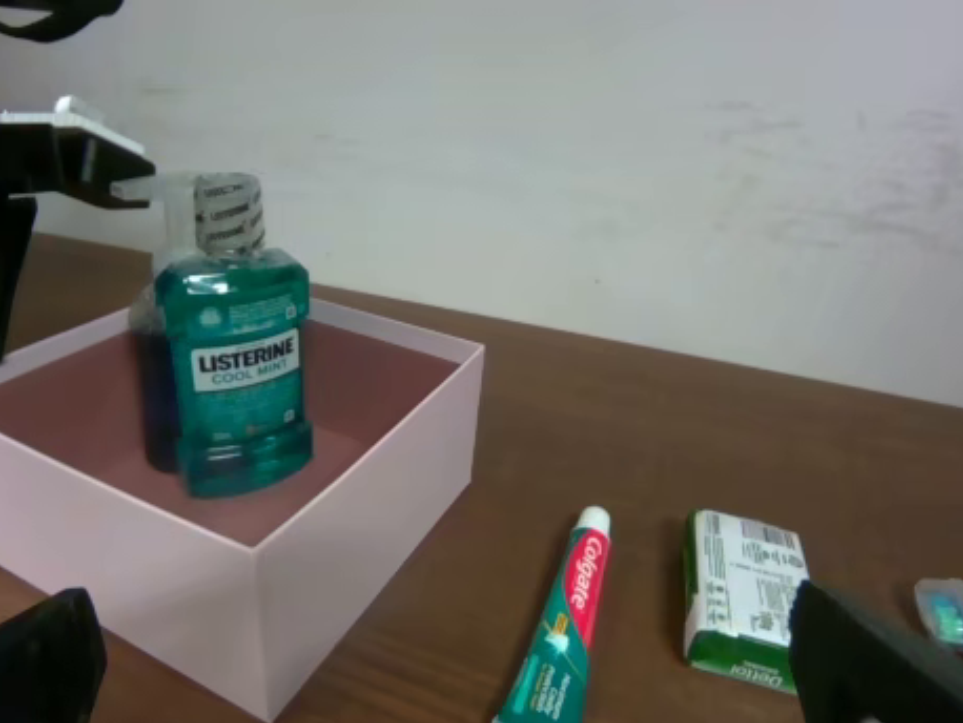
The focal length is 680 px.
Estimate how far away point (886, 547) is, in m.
0.387
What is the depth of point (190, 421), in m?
0.359
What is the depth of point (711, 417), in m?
0.508
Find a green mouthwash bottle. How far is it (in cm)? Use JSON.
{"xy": [232, 291], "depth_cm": 33.4}
